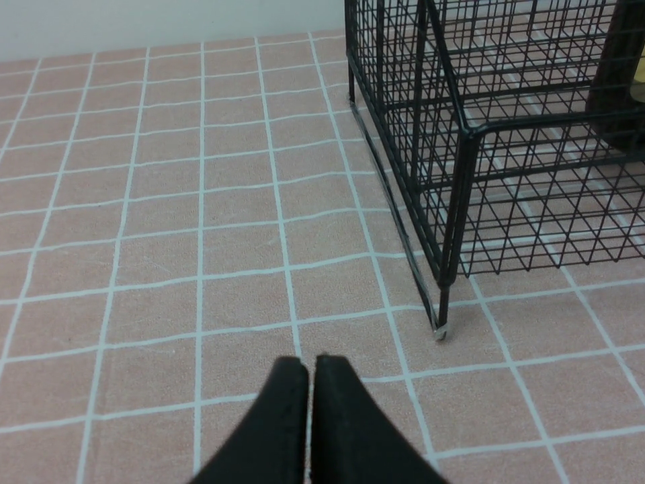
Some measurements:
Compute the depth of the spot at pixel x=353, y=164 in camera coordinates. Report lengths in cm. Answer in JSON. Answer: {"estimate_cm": 41.3}
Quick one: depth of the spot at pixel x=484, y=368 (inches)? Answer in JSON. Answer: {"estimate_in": 11.3}
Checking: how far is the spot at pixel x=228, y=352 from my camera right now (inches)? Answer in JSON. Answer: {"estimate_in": 11.8}
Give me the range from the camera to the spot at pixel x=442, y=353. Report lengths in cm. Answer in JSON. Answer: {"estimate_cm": 29.4}
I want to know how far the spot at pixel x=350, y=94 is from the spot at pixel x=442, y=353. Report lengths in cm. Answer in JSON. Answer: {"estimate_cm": 25.3}
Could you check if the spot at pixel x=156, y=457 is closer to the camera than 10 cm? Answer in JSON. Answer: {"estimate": false}
